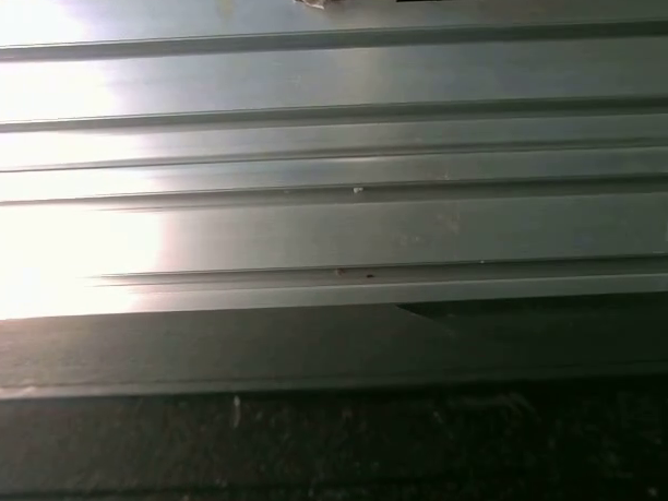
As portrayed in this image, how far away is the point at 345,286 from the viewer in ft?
0.723

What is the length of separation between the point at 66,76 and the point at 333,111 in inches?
5.42

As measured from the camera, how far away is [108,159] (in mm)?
220

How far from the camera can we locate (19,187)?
22.0cm

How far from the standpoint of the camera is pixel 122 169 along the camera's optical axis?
0.721ft

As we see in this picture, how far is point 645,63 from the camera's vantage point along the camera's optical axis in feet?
0.709

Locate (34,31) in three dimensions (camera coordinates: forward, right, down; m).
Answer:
(0.222, -0.153, -0.112)

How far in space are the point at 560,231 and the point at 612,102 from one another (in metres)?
0.070

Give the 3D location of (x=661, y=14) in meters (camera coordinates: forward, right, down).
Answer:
(0.216, 0.165, -0.119)

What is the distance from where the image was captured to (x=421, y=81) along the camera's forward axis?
218 millimetres

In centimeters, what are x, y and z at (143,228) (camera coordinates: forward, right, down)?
(22.0, -9.6, -1.1)

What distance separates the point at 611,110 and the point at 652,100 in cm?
2.1

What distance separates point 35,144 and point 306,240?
0.146 m

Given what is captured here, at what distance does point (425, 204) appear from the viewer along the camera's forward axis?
0.219 m

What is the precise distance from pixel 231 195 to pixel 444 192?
10.7 centimetres

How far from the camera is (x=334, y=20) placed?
0.219 metres

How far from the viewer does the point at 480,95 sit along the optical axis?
0.217 m
